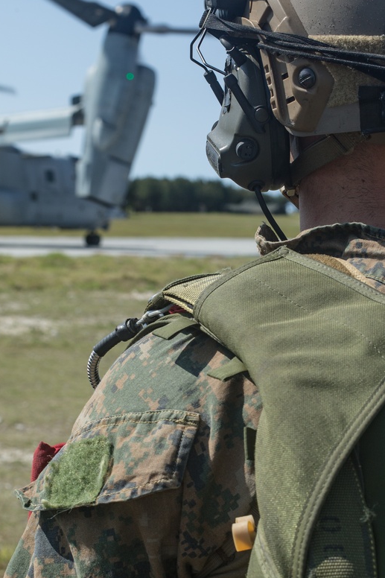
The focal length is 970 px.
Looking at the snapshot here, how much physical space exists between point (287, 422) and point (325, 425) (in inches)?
2.0

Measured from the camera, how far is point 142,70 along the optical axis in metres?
19.8

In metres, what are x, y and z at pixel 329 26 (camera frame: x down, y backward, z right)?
(-0.45, -1.69, 0.24)

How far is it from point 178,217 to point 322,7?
69.9 meters

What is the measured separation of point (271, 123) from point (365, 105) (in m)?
0.24

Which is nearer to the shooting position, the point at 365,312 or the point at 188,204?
the point at 365,312

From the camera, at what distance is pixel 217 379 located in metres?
1.47

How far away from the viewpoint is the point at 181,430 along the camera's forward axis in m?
1.45

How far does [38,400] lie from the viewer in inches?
342

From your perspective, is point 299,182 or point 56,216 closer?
point 299,182

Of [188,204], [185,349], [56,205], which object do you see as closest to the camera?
[185,349]

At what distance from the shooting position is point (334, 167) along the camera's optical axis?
5.71ft

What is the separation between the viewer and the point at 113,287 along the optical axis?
17763 mm

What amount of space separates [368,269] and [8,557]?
3.51 metres

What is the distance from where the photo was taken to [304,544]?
1203 millimetres

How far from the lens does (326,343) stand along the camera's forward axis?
52.3 inches

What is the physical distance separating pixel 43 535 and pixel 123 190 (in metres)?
18.5

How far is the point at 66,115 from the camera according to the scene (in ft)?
89.3

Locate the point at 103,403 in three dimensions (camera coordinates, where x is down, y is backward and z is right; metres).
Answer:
(0.19, -1.58, -0.15)

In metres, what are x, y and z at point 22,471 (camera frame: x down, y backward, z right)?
(1.22, -6.51, -1.14)

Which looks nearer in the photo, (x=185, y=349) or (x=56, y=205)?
(x=185, y=349)

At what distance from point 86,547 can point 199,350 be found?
348mm

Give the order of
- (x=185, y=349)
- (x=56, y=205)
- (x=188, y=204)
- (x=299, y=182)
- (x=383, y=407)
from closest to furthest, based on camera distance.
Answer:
(x=383, y=407)
(x=185, y=349)
(x=299, y=182)
(x=56, y=205)
(x=188, y=204)
